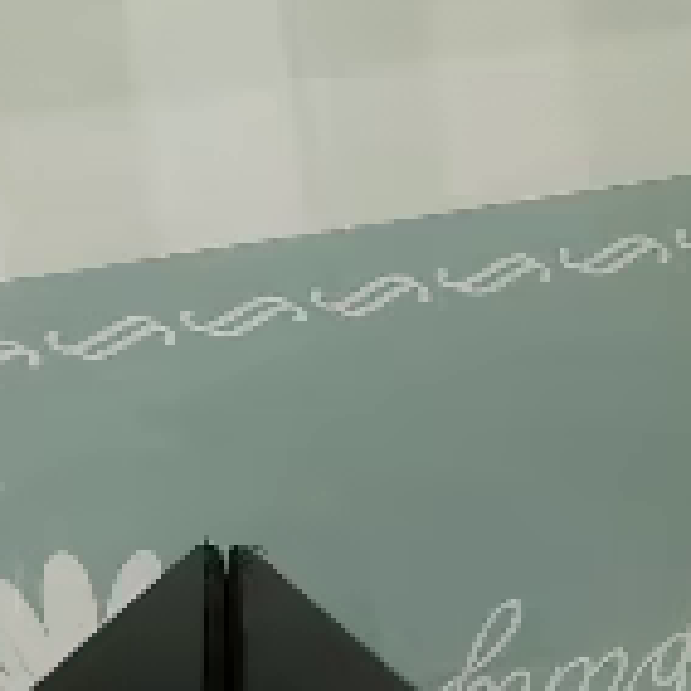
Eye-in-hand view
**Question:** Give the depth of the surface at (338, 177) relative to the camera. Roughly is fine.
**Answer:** Depth: 309 millimetres.

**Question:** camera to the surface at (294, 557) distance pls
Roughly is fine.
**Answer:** Somewhere near 314 millimetres.

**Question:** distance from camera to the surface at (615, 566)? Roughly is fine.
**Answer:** Roughly 340 millimetres from the viewpoint.

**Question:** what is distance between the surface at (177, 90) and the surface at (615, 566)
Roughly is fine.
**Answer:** Roughly 180 millimetres.

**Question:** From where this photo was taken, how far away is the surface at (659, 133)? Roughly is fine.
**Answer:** 332 millimetres, roughly.

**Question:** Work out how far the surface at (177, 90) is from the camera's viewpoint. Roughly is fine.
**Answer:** Approximately 296 millimetres.

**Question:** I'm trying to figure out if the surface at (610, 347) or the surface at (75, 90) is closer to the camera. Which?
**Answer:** The surface at (75, 90) is the nearer one.

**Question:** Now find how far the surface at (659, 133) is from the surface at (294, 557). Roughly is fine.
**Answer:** My estimate is 153 millimetres.

